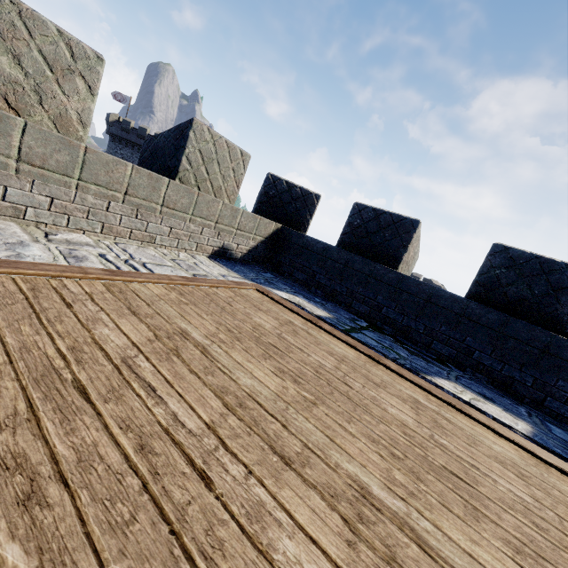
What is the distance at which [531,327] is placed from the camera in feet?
13.0

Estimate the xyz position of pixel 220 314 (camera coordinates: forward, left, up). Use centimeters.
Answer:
(276, 62, -30)

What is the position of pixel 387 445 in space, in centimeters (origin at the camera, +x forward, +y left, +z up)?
(176, -64, -100)

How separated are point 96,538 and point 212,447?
488mm

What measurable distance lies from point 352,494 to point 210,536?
26.9 inches

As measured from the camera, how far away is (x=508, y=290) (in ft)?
14.2

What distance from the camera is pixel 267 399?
5.69 feet

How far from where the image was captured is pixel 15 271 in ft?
6.50

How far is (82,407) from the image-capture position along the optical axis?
1187 millimetres

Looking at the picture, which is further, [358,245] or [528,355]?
[358,245]

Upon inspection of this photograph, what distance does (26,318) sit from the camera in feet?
5.24

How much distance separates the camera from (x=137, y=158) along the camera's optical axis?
48.2 m

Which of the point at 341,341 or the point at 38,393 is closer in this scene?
the point at 38,393

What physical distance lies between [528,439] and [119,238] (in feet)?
17.2

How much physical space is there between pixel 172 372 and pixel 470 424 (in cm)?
259

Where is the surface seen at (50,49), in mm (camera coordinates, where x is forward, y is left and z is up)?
(2861, 2356, 2365)

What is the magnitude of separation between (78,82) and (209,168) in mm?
1950

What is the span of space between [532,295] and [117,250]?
5.74 metres

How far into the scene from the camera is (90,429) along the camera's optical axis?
111 cm

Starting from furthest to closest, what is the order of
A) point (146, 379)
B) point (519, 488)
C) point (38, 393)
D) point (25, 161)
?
point (25, 161) > point (519, 488) > point (146, 379) > point (38, 393)

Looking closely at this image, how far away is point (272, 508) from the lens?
1087 millimetres

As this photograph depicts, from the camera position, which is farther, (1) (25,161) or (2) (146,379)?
(1) (25,161)

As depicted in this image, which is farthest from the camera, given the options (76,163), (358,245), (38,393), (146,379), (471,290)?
(358,245)
